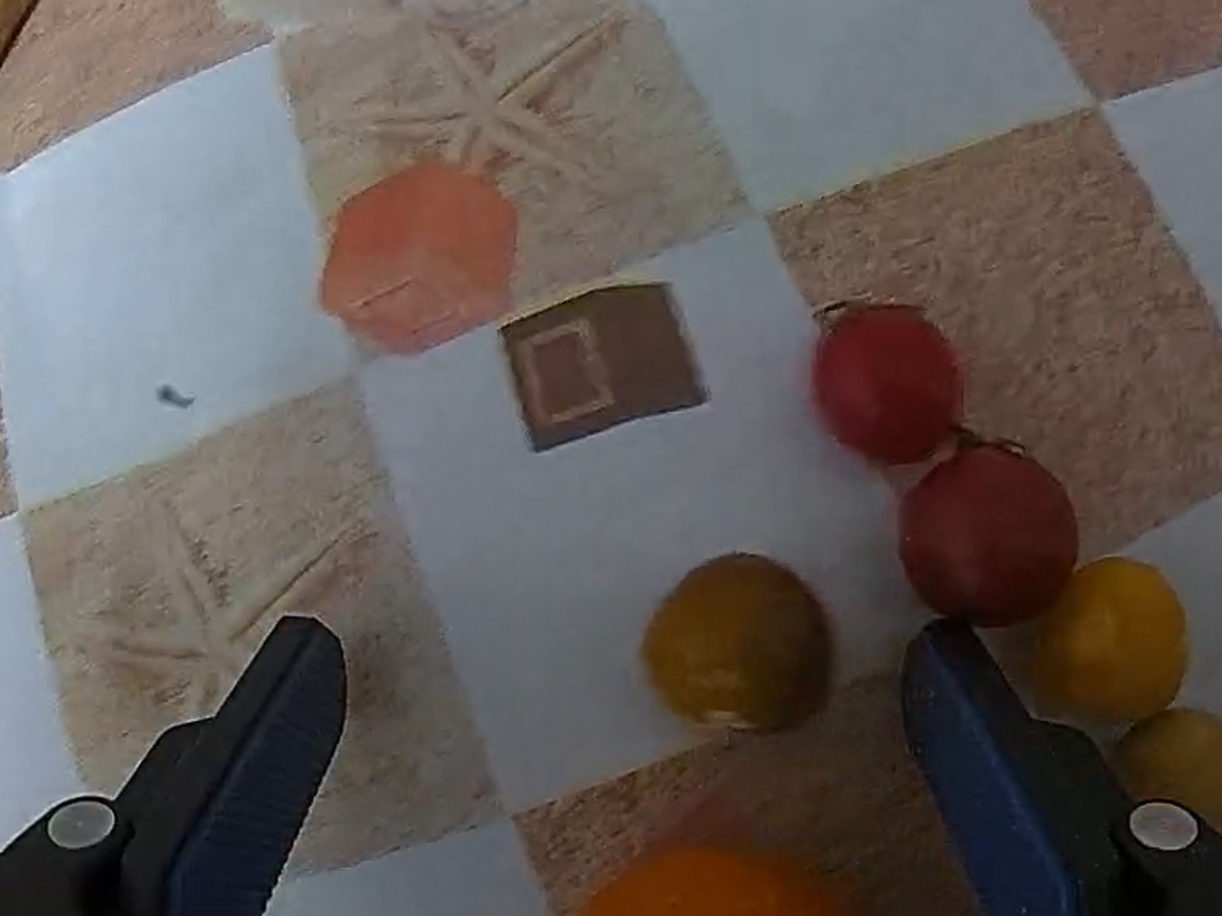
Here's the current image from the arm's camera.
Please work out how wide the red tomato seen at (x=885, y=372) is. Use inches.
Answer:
0.8 inches
